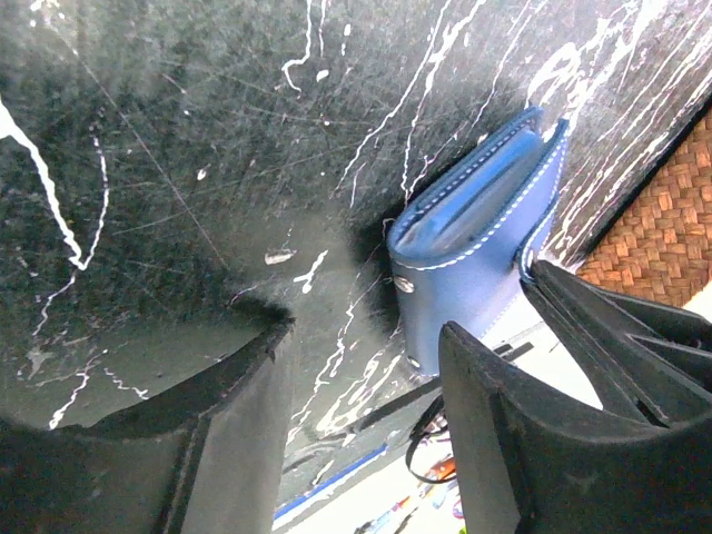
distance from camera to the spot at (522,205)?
Around 15cm
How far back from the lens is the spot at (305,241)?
Around 13cm
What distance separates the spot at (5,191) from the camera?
Around 7cm
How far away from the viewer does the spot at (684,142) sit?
Around 32cm
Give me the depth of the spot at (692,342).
Around 19cm
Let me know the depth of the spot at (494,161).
Around 14cm
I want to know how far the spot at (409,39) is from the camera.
Around 10cm
